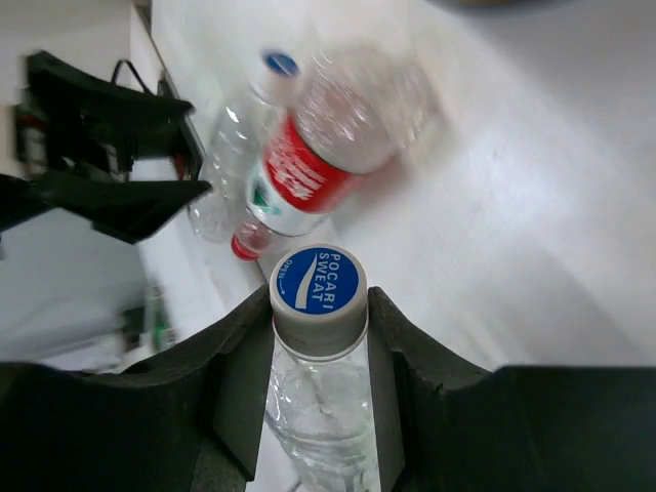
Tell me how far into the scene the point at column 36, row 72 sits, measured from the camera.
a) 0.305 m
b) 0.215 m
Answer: a
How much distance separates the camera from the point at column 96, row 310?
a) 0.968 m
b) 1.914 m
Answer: b
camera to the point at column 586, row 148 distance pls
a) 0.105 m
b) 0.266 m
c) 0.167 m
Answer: c
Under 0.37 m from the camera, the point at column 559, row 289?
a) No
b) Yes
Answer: b
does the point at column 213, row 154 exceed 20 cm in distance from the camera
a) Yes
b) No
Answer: a
